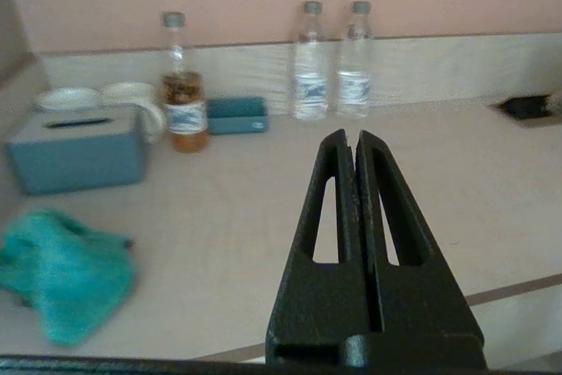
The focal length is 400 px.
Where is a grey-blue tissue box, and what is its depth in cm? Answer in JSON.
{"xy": [76, 151], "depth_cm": 54.7}
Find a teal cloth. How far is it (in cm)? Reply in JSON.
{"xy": [62, 263], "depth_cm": 39.2}
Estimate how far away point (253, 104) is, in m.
0.789
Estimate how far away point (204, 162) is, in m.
0.664
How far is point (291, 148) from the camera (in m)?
0.715
